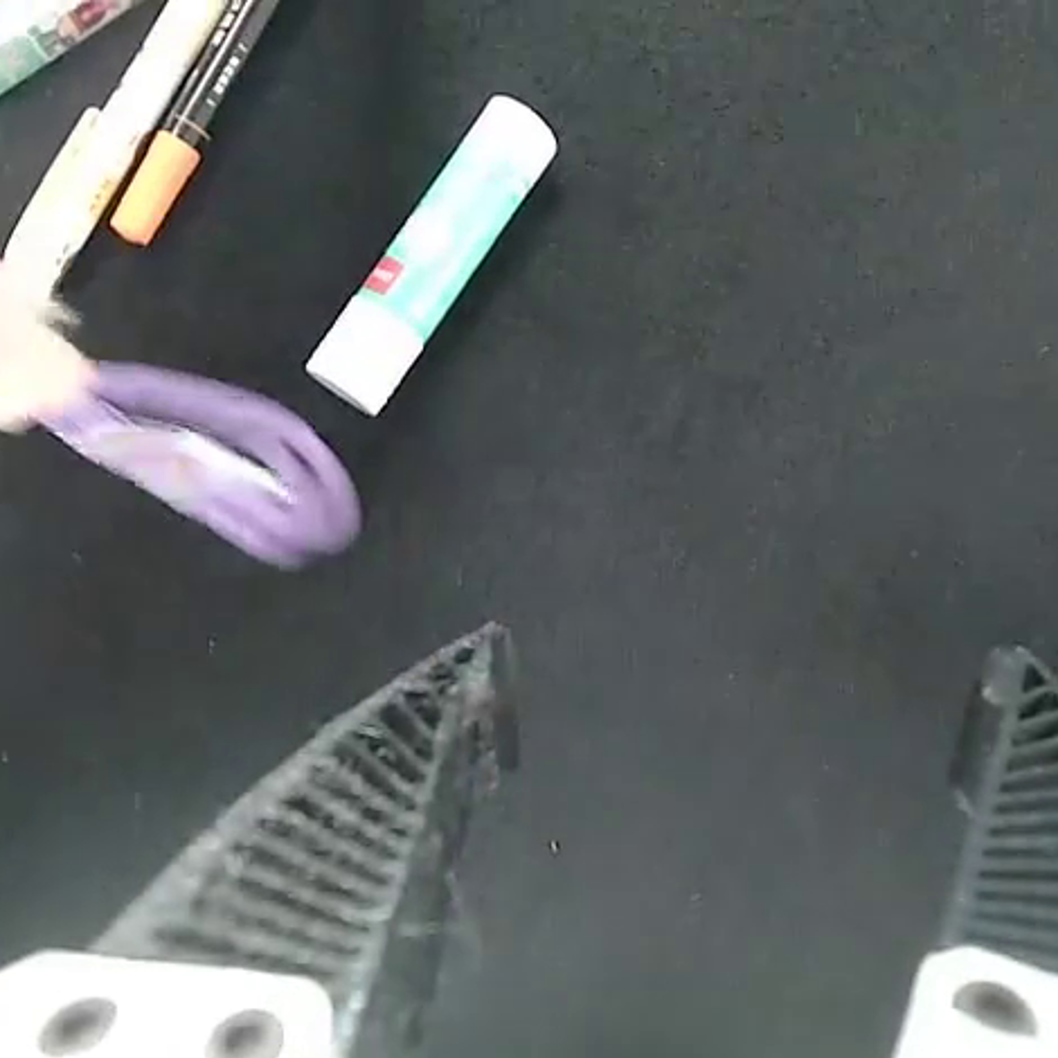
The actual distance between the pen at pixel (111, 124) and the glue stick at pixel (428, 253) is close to 0.081 m.
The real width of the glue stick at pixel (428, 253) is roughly 0.019 m.
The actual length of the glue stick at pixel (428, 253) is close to 0.084 m.
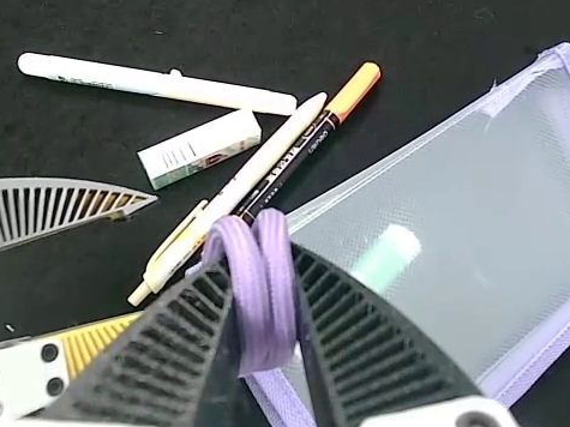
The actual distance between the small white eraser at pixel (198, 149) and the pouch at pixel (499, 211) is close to 0.159 m.
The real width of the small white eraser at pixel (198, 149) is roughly 0.020 m.
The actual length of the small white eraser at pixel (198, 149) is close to 0.060 m.
